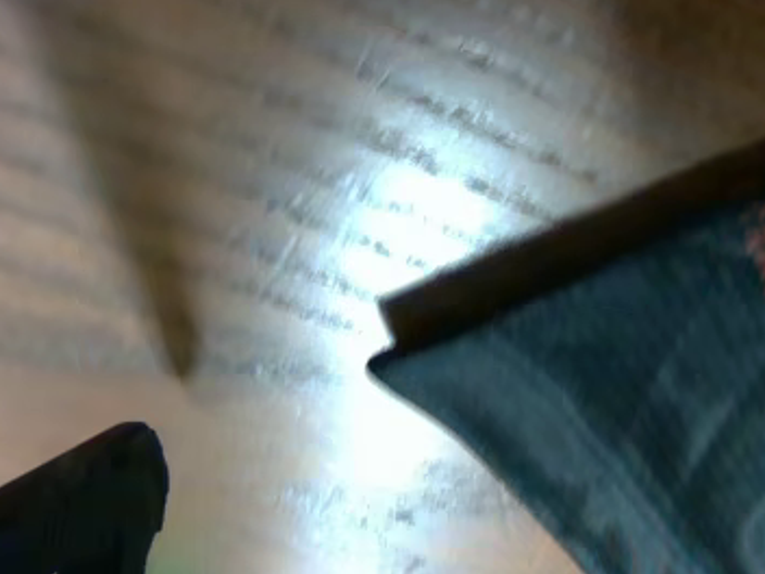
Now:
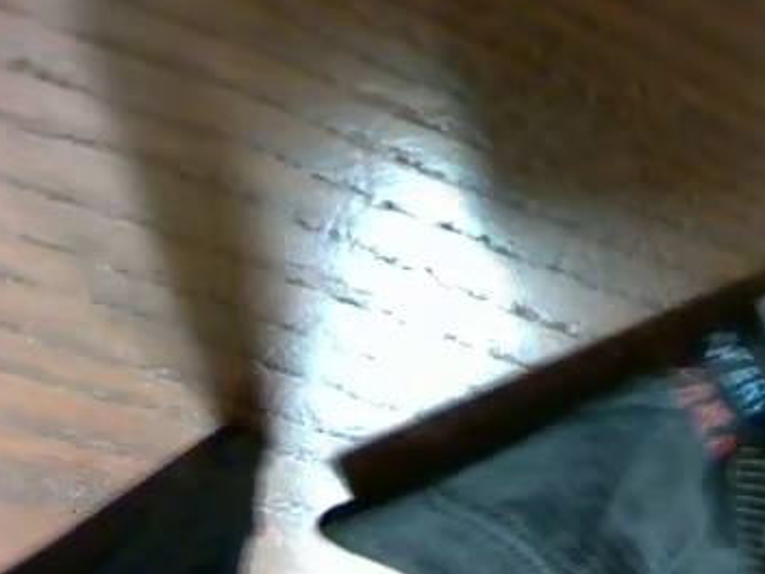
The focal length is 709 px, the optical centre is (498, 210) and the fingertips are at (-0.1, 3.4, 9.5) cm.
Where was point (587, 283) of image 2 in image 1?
[619, 129]
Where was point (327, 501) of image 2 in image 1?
[368, 349]
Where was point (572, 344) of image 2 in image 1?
[602, 196]
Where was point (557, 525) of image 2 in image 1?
[602, 380]
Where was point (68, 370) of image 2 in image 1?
[91, 220]
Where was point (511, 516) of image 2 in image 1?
[554, 368]
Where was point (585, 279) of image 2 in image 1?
[617, 124]
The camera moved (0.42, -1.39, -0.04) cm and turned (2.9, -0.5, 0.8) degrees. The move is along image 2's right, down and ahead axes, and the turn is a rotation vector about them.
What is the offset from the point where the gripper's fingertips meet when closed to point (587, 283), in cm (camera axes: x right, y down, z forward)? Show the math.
Same point in image 1: (619, 129)
Lens distortion: small
With the camera's turn undone = (619, 129) rotated by (-2.9, 0.5, -0.8) degrees = (624, 163)
Disparity in y = 163 - 283 = -120 px
Pixels from centre = 163 - 210 = -47 px
Depth = (focal length * move down - pixels from centre * move ahead) / disparity = (709 * (-1.39) - (-47) * (-0.04)) / (-120) = (-985.51 - 1.88) / (-120) = -987.39 / (-120) = 8.2 cm
Right of the camera = (x - centre x) * depth / focal length = (587 - 498) * 8.2 / 709 = 1.0 cm
Down from the camera = (y - centre y) * depth / focal length = (283 - 210) * 8.2 / 709 = 0.8 cm
From the fingertips = (right, down, depth) - fingertips = (1.0, 0.8, 8.2) - (-0.1, 3.4, 9.5) = (1.1, -2.6, -1.3) cm
If I closed now, would that point be between the fingertips? no
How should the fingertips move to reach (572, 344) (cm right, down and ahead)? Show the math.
Same point in image 1: (602, 196)
Lens distortion: small
With the camera's turn undone = (602, 196) rotated by (-2.9, 0.5, -0.8) degrees = (608, 230)
Disparity in y = 230 - 344 = -114 px
Pixels from centre = 230 - 210 = 20 px
Depth = (focal length * move down - pixels from centre * move ahead) / disparity = (709 * (-1.39) - 20 * (-0.04)) / (-114) = (-985.51 - (-0.8)) / (-114) = -984.71 / (-114) = 8.6 cm
Right of the camera = (x - centre x) * depth / focal length = (572 - 498) * 8.6 / 709 = 0.9 cm
Down from the camera = (y - centre y) * depth / focal length = (344 - 210) * 8.6 / 709 = 1.6 cm
From the fingertips = (right, down, depth) - fingertips = (0.9, 1.6, 8.6) - (-0.1, 3.4, 9.5) = (1.0, -1.8, -0.9) cm
If I closed now, would that point be between the fingertips? no
